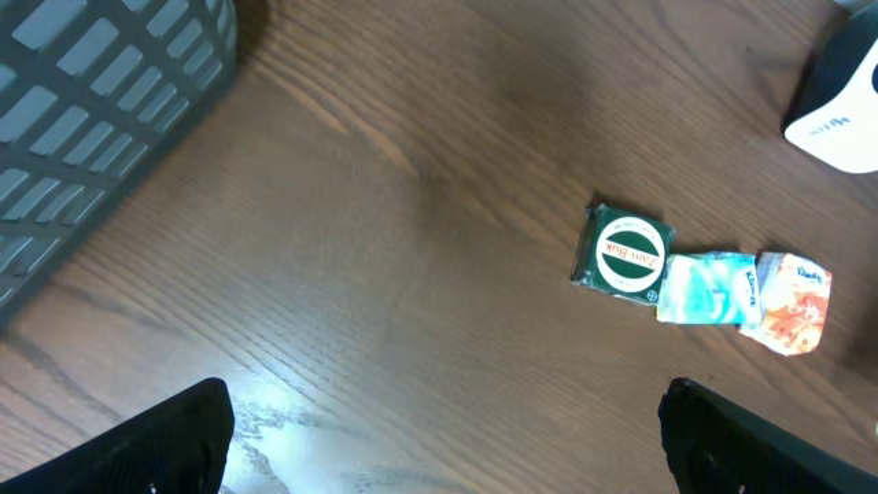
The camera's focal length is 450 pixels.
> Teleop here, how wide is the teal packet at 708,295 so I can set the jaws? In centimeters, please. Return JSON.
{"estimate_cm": 5.4}
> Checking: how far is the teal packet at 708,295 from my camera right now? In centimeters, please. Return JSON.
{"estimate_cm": 33.2}
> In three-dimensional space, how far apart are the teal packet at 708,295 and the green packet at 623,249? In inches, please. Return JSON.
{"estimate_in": 2.9}
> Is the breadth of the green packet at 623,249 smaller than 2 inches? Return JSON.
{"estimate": false}
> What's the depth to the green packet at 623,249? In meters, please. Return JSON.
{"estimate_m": 0.330}
